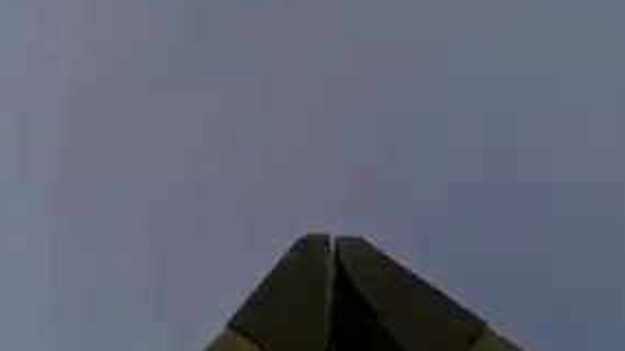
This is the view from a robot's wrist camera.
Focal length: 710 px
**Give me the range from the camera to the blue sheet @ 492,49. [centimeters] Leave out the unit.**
13.5

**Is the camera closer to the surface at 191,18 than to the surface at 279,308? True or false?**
false

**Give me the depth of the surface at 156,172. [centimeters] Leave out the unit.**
14.4

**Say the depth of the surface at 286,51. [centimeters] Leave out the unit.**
14.2

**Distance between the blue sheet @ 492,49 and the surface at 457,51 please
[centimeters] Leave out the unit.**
0.6

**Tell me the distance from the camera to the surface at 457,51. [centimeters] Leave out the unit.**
13.7

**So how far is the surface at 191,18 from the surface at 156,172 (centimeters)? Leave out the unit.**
3.3

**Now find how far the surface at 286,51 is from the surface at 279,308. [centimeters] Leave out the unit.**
7.5

